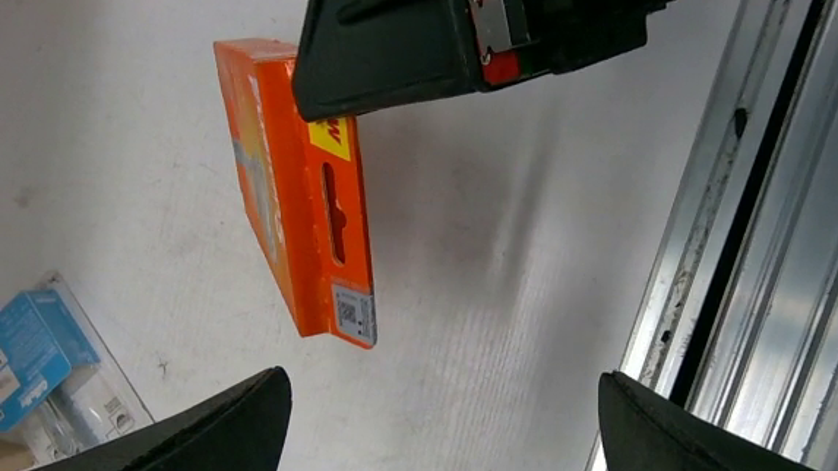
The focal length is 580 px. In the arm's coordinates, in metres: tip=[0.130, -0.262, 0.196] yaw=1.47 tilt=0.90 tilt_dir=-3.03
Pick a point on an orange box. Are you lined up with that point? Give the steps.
Orange box: at (300, 176)
Going straight down, the gripper lands at: (543, 339)
Offset right in the image ~ -0.059 m
Offset up in the image ~ 0.061 m
Image right, in the arm's axes = (cos(yaw), sin(yaw)) = (cos(1.47), sin(1.47)) = (0.101, 0.995)
Image up, in the arm's axes = (-sin(yaw), cos(yaw)) = (-0.995, 0.101)
Move = offset right * image right + offset up * image up = -0.059 * (0.101, 0.995) + 0.061 * (-0.995, 0.101) = (-0.067, -0.053) m
Goal = tip + move = (0.130, -0.262) + (-0.067, -0.053) = (0.063, -0.315) m
Distance to move = sqrt((-0.067)**2 + (-0.053)**2) = 0.085 m
Lined up (within 0.02 m)? 0.085 >= 0.02, so no
